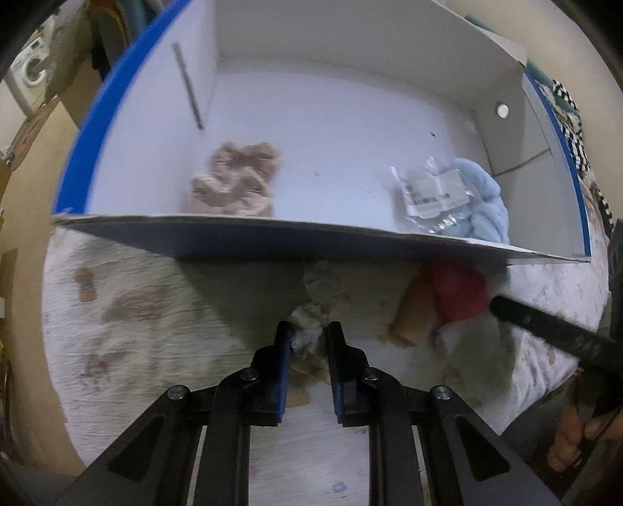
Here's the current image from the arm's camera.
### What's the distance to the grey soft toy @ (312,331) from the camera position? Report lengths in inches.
Approximately 4.4 inches.

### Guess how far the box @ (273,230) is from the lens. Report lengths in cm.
The box @ (273,230) sits about 5.4 centimetres away.

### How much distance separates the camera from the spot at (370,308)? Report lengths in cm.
Its depth is about 16.4 centimetres.

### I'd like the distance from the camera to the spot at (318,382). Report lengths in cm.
Close to 14.3 centimetres.

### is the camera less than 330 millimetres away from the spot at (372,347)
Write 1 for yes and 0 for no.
1

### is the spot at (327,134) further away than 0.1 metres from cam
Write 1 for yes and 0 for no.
1

